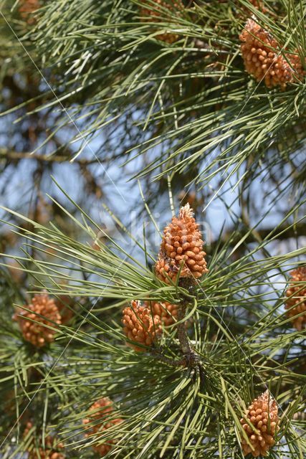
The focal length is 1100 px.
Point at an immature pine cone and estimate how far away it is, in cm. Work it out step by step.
Location: (181, 249)
Edges: (175, 281), (188, 204)
Size in the image = √((188 − 175)² + (281 − 204)²) = 78 px
Physical size ≈ 5.3 cm
Depth = focal length × physical size ÷ size in the image = 1100 × 5.3 ÷ 78 = 74.7 cm
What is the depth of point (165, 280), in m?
0.752
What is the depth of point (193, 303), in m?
0.757
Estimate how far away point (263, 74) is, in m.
0.837
